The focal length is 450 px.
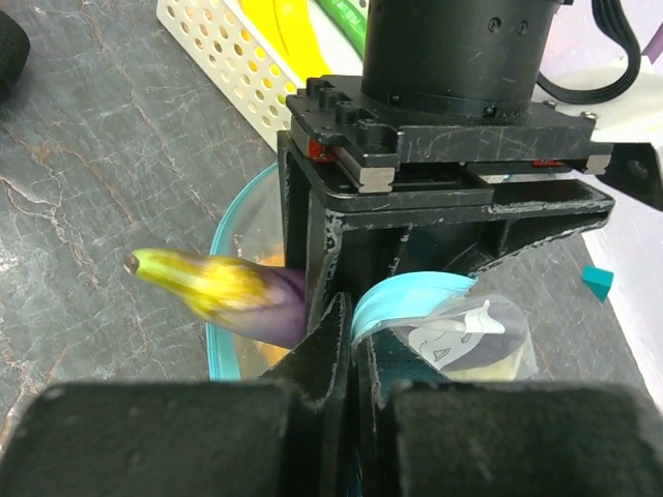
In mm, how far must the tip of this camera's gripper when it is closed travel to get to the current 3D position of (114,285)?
196

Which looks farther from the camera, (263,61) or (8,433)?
(263,61)

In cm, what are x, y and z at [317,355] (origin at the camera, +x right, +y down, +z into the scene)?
(-0.3, 2.2, 9.2)

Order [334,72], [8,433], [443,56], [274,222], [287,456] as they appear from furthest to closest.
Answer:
[334,72], [8,433], [274,222], [443,56], [287,456]

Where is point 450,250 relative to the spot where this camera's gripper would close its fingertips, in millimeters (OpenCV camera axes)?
(33, -17, 1)

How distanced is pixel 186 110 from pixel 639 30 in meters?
0.520

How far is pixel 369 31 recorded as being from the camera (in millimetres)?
137

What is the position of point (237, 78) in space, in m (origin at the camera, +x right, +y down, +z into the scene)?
(-0.069, -0.126, 0.335)

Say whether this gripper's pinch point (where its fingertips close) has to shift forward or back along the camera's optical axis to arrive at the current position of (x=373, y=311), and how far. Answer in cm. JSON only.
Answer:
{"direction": "back", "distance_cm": 2.9}

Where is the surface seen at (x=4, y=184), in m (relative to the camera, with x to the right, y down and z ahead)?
(-0.191, -0.037, 0.272)

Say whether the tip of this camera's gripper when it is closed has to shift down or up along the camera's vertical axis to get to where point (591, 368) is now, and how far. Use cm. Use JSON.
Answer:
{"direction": "down", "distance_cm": 12.3}

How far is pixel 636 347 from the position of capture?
22.25 inches

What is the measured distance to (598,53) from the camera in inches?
21.42

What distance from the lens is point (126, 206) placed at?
0.302 meters

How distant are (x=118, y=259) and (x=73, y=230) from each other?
0.031 m

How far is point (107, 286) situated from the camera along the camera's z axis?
0.283 metres

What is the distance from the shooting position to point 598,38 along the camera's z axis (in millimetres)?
539

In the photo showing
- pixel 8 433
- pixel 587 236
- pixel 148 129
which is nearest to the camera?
pixel 8 433

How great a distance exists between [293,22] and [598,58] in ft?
1.349

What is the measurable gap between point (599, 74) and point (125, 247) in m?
0.279

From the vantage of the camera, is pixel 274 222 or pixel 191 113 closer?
pixel 274 222

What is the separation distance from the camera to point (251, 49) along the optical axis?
30.5 centimetres

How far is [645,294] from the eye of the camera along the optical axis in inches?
21.81

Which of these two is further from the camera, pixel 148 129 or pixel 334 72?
pixel 334 72

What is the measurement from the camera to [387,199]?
0.117 m

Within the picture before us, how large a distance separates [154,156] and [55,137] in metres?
0.059

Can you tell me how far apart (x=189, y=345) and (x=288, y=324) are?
0.535ft
